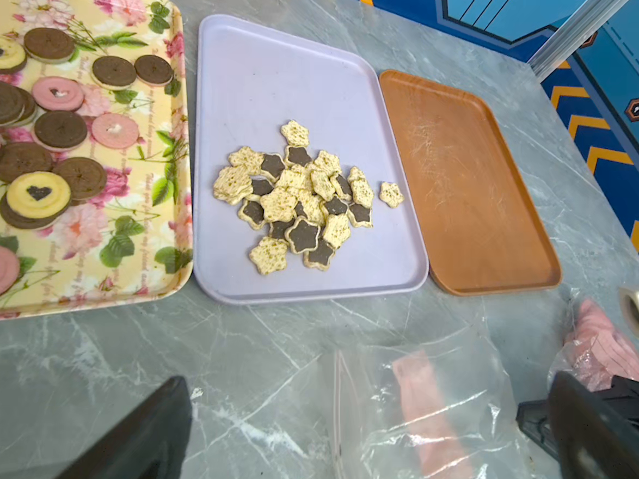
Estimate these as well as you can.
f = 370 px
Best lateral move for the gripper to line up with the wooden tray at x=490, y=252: right.
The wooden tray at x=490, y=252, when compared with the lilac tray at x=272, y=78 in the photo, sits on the right.
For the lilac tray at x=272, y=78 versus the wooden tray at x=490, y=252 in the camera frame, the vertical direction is up.
